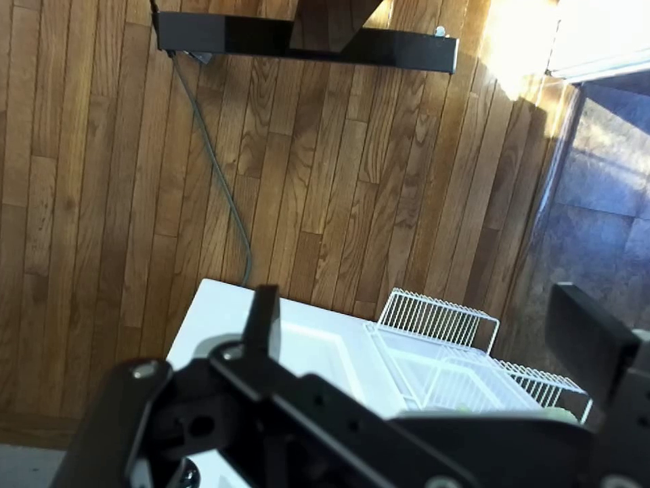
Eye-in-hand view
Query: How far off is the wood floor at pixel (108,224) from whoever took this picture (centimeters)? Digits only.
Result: 123.1
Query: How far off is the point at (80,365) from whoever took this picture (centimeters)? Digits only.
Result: 133.4
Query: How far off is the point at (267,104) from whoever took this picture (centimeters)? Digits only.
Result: 120.0
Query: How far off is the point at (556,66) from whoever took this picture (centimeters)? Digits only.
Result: 125.5
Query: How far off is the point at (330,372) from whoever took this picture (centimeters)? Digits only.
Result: 93.5
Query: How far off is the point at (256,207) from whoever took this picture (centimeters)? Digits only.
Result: 126.1
